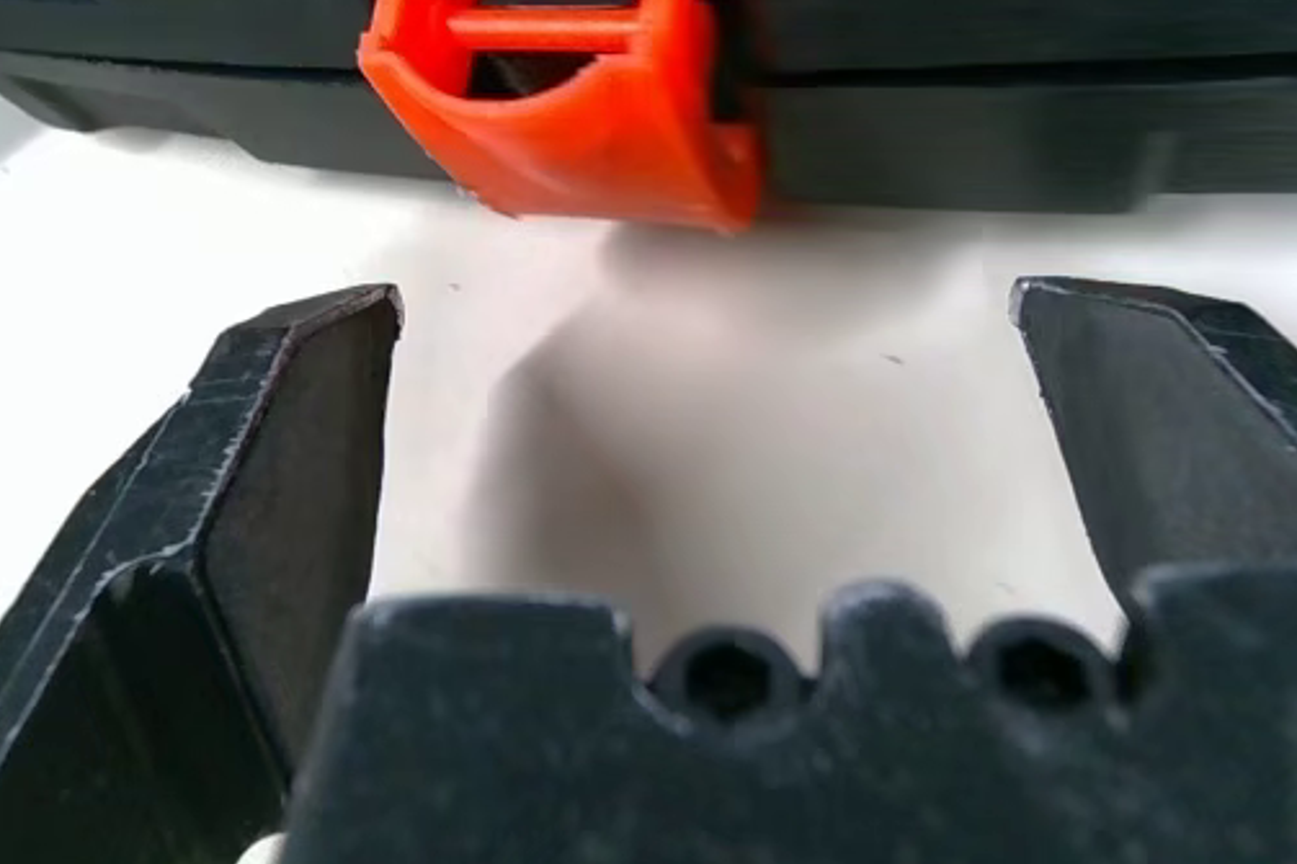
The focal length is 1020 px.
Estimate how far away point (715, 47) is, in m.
0.087
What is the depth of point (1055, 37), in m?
0.080
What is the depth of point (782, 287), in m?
0.118
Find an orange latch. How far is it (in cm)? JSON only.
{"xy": [563, 91], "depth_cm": 7.8}
